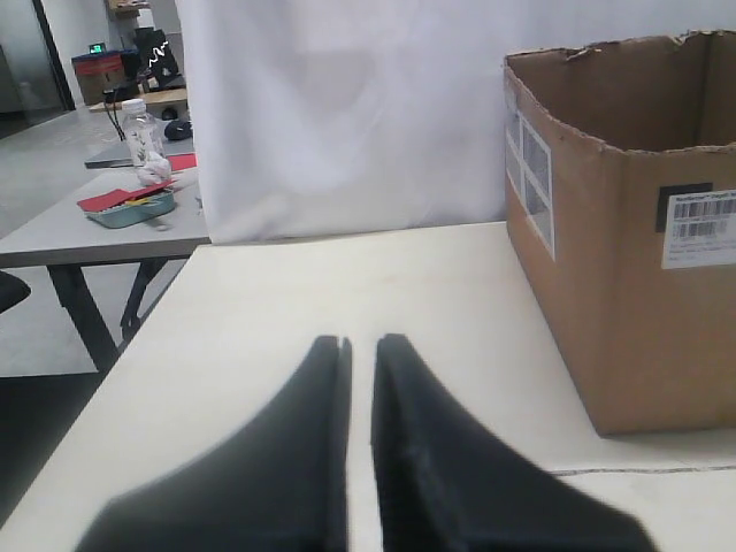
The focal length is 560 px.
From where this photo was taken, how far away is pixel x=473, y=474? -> ~6.6cm
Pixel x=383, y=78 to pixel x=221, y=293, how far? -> ~29.4cm
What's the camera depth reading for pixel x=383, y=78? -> ~62.4cm
